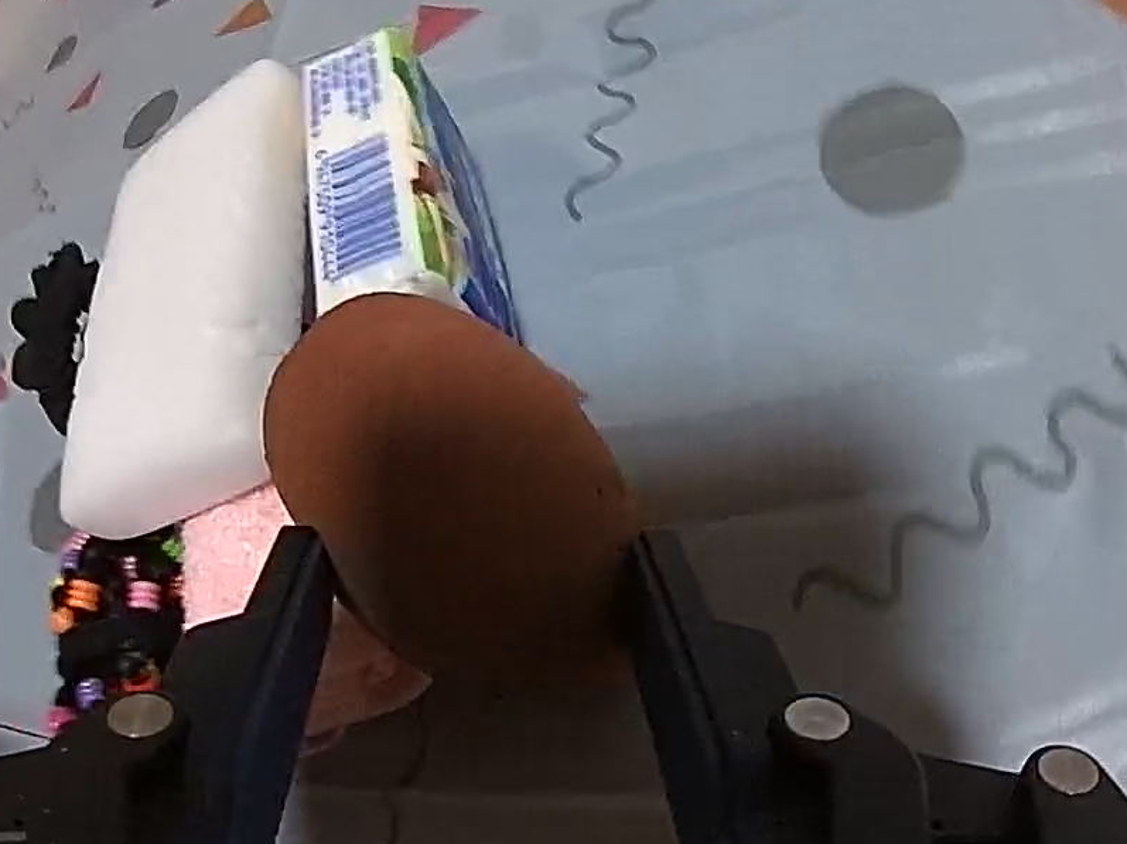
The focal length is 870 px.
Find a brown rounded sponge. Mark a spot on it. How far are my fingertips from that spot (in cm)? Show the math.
Where the fingertips would meet: pixel (480, 561), depth ≈ 12.9 cm
Brown rounded sponge: pixel (439, 481), depth ≈ 11.5 cm
Ahead = object depth - fingertip depth = 11.5 - 12.9 = -1.4 cm
Right of the fingertips ≈ -0.6 cm
Down from the fingertips ≈ -1.5 cm
Straight-line distance = √(ahead² + right² + down²) = √((-1.4)² + (-0.6)² + (-1.5)²) = 2.1 cm
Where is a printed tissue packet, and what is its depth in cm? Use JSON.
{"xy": [389, 170], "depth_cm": 15.1}
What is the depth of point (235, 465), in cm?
13.9
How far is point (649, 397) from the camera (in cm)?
16.1
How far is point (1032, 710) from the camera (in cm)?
9.9
